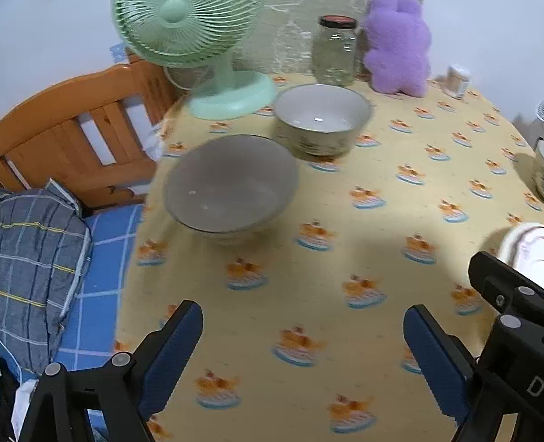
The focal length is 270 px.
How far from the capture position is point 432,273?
24.4 centimetres

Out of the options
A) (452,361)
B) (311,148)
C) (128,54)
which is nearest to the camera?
(452,361)

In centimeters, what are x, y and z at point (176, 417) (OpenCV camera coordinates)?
(-9.2, 17.3, 18.5)

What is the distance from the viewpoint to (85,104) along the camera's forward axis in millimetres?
515

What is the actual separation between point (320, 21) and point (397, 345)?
0.511 m

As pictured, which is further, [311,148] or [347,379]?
[311,148]

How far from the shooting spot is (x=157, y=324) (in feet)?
0.788

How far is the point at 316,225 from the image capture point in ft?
0.962

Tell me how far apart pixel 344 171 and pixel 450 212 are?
0.149 metres

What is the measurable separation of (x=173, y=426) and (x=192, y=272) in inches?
6.19

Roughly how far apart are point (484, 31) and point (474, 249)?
586 mm

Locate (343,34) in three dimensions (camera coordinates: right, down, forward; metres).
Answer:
(0.117, -0.336, 0.391)

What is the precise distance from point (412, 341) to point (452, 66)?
611 millimetres

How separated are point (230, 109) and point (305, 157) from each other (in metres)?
0.175

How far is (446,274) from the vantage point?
24.0cm

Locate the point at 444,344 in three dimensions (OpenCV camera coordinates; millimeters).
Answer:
(56, 41, 69)

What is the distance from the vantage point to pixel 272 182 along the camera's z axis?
0.909ft

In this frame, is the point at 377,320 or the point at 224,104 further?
the point at 224,104

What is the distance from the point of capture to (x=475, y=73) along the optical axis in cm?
48.3

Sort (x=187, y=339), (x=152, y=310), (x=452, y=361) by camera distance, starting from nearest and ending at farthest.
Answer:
(x=452, y=361) → (x=187, y=339) → (x=152, y=310)

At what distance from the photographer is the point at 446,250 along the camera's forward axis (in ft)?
0.844

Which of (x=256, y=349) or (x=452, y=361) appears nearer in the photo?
(x=452, y=361)

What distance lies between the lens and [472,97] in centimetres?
47.2
